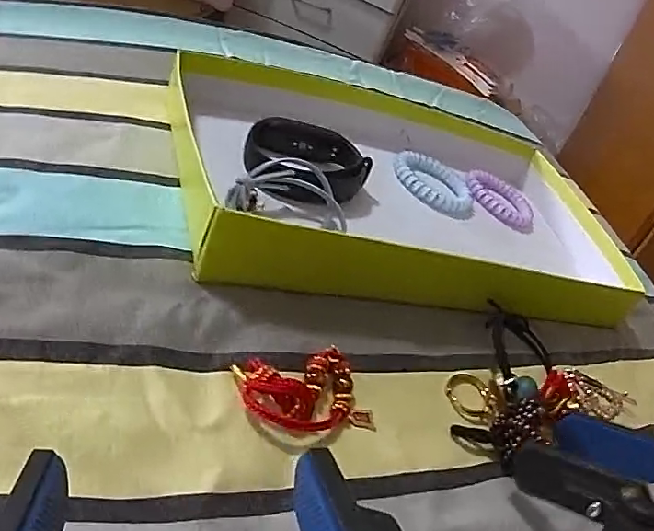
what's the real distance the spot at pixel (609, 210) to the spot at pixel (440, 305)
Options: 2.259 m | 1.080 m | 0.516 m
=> 1.080 m
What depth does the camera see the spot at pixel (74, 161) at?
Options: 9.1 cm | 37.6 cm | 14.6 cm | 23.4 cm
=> 23.4 cm
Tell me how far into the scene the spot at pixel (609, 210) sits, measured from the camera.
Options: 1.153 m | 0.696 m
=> 1.153 m
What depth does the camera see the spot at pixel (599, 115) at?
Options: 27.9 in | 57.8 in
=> 57.8 in
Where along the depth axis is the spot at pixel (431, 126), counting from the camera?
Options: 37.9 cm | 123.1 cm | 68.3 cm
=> 37.9 cm
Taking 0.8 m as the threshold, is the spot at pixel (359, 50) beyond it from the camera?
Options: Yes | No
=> Yes
